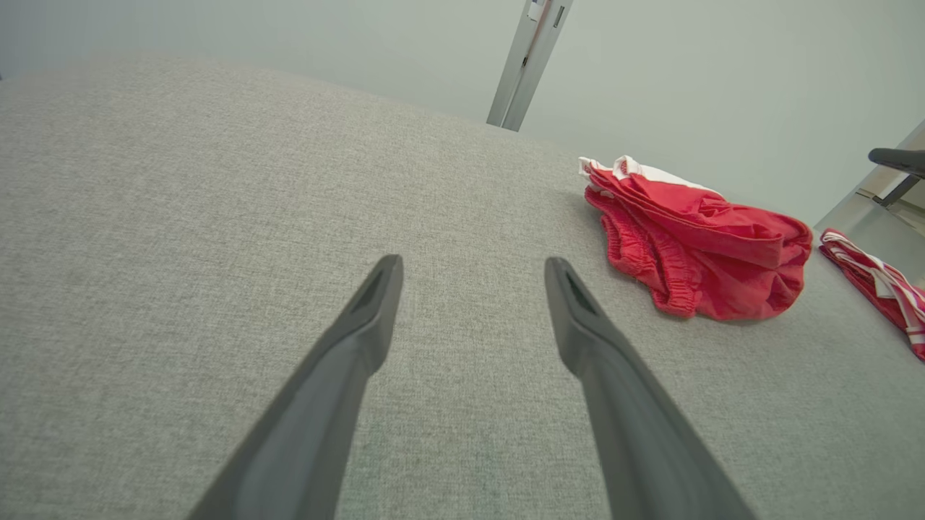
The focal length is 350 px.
### Width across the garment at (714, 251), please.
16.8 centimetres

### How far does the camera sit from the garment at (714, 251)?
23.7 centimetres

